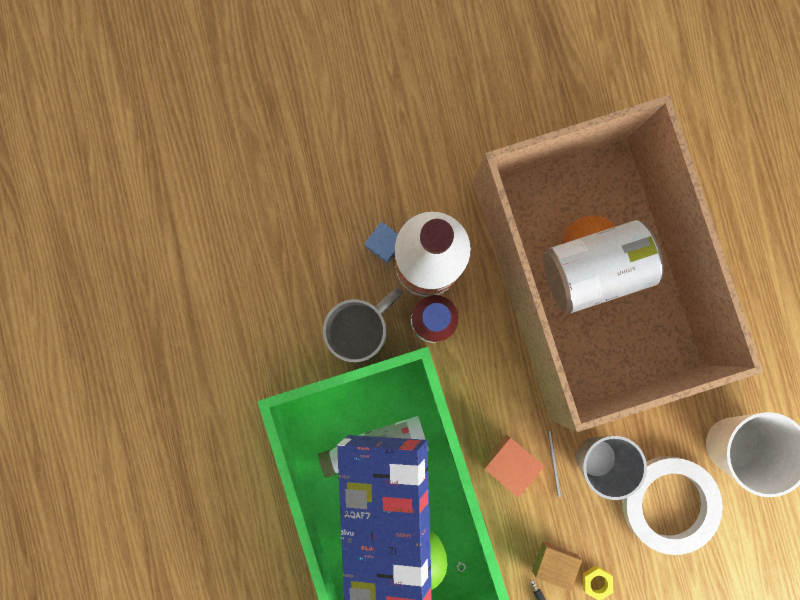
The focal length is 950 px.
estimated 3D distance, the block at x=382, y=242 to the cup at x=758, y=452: 0.508 m
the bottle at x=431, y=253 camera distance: 0.867 m
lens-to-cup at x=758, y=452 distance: 1.124 m
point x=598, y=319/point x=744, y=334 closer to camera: Point x=744, y=334
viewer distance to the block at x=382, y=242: 1.112 m
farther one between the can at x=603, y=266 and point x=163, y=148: Point x=163, y=148
